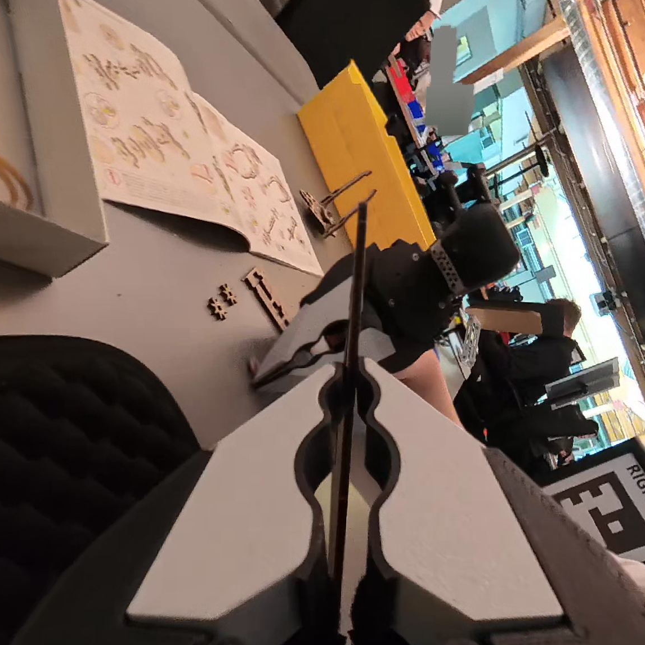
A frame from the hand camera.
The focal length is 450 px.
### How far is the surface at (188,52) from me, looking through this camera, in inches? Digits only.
18.0

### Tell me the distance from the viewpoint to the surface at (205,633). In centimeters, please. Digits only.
5.7

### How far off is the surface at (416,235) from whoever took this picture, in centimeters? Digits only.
66.5

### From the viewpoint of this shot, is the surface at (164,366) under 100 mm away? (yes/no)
no

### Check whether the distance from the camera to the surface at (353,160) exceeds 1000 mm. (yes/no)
no

